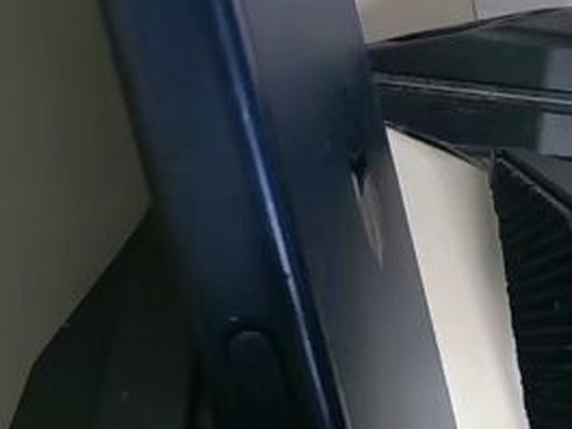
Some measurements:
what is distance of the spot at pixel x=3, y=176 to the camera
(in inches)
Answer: 3.1 in.
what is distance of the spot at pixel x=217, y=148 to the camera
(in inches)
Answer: 2.3 in.
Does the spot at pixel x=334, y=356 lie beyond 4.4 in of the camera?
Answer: No.
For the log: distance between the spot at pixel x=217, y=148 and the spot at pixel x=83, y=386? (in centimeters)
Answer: 2.2 cm.
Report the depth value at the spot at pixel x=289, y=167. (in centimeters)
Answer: 6.2 cm.
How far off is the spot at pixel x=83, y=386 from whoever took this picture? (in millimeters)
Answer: 67 mm.
